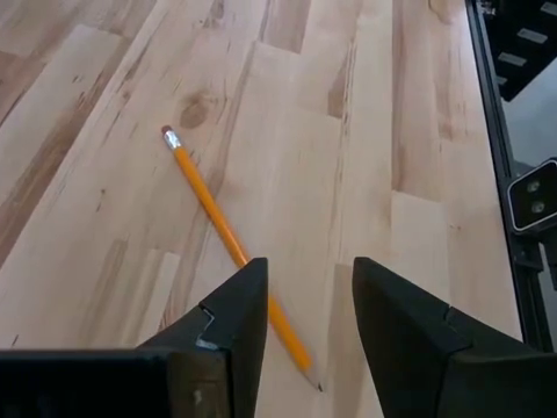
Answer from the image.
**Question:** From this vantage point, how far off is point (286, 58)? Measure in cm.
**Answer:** It's about 32.8cm away.

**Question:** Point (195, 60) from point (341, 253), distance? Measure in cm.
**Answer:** That's roughly 19.2cm.

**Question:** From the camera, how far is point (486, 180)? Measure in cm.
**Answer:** It's about 30.8cm away.

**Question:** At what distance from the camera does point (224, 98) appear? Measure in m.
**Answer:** It's 0.291m away.

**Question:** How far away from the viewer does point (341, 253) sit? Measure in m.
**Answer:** 0.249m or so.

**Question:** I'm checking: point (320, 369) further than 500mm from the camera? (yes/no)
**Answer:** No

